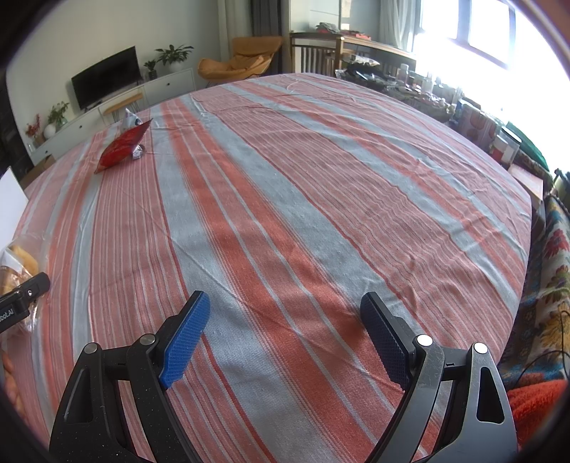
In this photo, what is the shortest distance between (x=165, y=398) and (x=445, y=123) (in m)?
0.809

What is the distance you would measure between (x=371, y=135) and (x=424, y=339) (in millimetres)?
266

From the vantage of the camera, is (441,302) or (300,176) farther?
(300,176)

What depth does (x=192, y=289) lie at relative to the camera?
124 millimetres

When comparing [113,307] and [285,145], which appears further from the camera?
[285,145]

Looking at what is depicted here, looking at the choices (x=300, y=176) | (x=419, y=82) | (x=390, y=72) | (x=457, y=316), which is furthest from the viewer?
(x=390, y=72)

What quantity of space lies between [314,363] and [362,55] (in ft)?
10.290

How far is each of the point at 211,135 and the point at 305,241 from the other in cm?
20.7

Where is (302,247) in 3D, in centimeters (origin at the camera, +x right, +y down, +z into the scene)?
(1.3, 0.8, 14.3)

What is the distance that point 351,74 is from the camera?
0.624 meters

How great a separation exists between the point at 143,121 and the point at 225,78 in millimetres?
1537

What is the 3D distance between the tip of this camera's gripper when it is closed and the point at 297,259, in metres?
0.025

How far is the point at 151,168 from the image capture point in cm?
21.6

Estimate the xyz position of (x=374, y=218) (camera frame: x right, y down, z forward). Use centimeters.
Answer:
(7.0, -1.3, 15.7)

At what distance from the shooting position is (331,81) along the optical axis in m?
0.478

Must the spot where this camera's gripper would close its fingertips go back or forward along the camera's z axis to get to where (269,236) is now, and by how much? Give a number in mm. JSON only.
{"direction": "forward", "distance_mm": 20}

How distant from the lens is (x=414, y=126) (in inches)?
11.64

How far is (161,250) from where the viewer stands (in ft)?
0.469

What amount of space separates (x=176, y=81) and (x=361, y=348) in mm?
2890

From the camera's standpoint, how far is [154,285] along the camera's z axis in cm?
12.5

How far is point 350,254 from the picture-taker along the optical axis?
0.456 ft

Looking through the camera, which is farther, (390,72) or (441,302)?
(390,72)

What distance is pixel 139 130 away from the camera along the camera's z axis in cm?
18.7

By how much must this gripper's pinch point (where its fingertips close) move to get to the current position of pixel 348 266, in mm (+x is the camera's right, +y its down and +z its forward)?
(40, -17, 4)

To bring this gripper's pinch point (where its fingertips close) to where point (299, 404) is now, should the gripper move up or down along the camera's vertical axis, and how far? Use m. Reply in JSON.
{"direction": "down", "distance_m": 0.045}

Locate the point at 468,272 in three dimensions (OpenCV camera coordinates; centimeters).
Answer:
(14.4, 2.8, 12.3)

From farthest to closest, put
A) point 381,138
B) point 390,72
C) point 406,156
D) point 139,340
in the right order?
point 390,72
point 381,138
point 406,156
point 139,340
